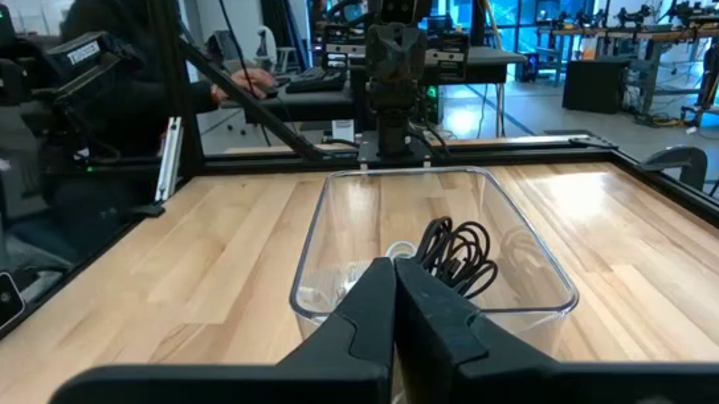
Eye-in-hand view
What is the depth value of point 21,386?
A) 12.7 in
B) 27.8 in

A

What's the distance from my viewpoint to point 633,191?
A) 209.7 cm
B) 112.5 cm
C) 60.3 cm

C

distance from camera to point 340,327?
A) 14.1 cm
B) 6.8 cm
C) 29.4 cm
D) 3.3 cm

B

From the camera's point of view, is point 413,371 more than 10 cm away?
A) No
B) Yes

A

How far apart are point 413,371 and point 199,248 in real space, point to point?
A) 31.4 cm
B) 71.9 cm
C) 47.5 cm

C

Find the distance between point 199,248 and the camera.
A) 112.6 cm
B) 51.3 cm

B

